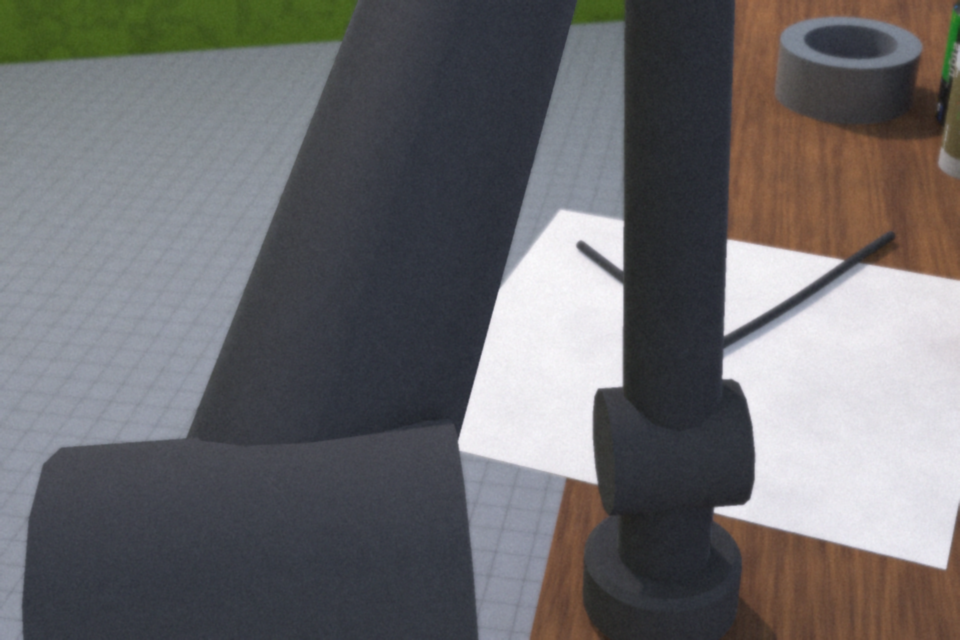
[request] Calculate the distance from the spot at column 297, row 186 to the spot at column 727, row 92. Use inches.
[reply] Around 13.5 inches.
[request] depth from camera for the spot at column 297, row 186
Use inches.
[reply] Around 9.7 inches.
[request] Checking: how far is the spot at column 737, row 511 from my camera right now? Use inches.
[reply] Around 28.9 inches.
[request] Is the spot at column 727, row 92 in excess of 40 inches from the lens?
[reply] Nope.
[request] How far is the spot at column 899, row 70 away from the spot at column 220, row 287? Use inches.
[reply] Around 64.2 inches.
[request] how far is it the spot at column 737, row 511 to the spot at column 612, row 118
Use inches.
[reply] Around 96.5 inches.
